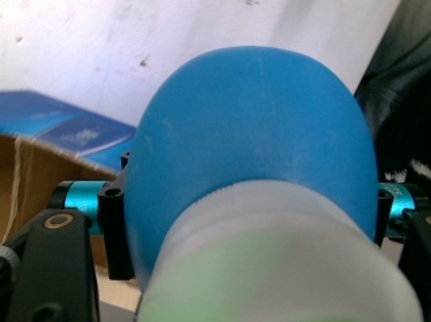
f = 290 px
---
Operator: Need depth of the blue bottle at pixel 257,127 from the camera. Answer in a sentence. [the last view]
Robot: The depth of the blue bottle at pixel 257,127 is 8.2cm.
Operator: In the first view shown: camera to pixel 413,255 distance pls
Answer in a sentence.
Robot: The camera depth at pixel 413,255 is 8.1cm.
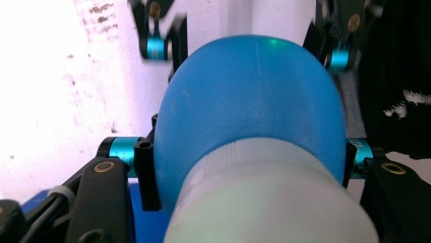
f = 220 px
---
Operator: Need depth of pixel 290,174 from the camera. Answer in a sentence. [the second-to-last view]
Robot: The distance from the camera to pixel 290,174 comes out to 7.9cm.
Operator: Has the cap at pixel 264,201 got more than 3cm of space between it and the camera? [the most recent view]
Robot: Yep.
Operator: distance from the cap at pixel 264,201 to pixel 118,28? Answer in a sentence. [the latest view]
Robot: The distance separating the cap at pixel 264,201 and pixel 118,28 is roughly 26.7cm.
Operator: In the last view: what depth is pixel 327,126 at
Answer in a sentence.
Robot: Relative to the camera, pixel 327,126 sits at a depth of 8.4cm.
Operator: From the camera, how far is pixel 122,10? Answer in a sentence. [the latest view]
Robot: The estimated depth of pixel 122,10 from the camera is 24.7cm.
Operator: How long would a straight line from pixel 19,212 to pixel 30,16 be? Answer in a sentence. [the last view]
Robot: Pixel 30,16 lies at a distance from pixel 19,212 of about 28.4cm.
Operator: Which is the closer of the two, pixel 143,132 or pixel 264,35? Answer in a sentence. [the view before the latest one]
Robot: Comparing pixel 143,132 and pixel 264,35, the smaller distance from the camera belongs to pixel 143,132.
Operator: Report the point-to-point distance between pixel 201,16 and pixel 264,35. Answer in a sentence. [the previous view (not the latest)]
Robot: The distance from pixel 201,16 to pixel 264,35 is 7.8cm.
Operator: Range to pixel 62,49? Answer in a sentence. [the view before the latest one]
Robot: The camera depth at pixel 62,49 is 35.3cm.
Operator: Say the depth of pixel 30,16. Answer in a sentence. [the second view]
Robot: Pixel 30,16 lies at roughly 25.2cm from the camera.
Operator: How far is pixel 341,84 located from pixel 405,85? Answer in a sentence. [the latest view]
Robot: The vector from pixel 341,84 to pixel 405,85 has a length of 8.3cm.
